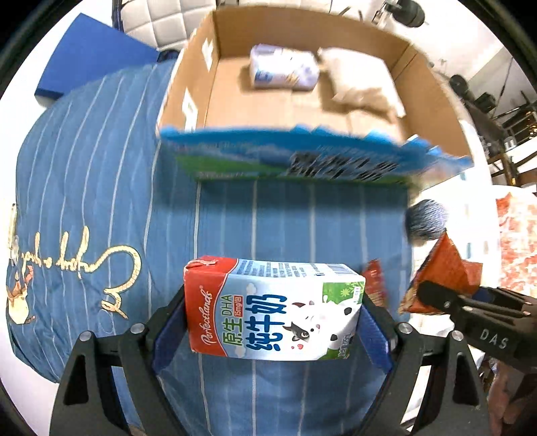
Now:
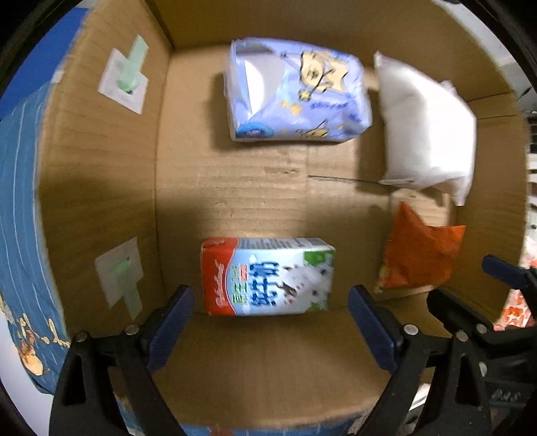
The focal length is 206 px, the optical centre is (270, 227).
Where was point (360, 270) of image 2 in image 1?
hidden
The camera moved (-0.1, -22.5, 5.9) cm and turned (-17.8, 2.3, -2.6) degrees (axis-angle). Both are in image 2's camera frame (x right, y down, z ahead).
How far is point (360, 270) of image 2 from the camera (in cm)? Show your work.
In image 1: hidden, so can't triangulate
Depth ≈ 14.7 cm
